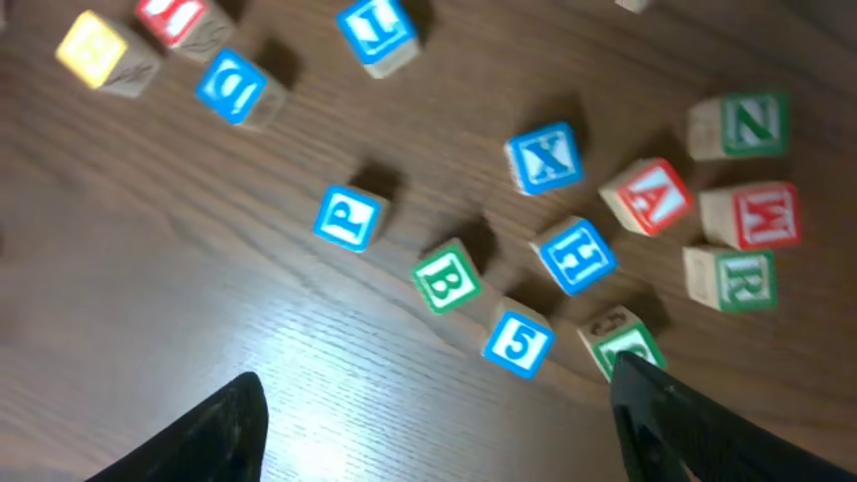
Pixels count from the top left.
Q1. Is the blue-topped block @ (542,153) narrow enough to go between the gripper's fingers at their full opening of 1.9 inches?
(A) No (B) Yes
A1. (B)

Q2. For grasp planning: is the width of the yellow block @ (90,51) less than 2 inches?
(A) Yes (B) No
A2. (A)

Q3. The direction from the yellow block @ (90,51) to the blue-topped block @ (542,153) in the image: down or up?
(A) up (B) down
A3. (B)

Q4. In the picture, is the blue-topped block @ (542,153) further left or further right than the yellow block @ (90,51)?
(A) right (B) left
A4. (A)

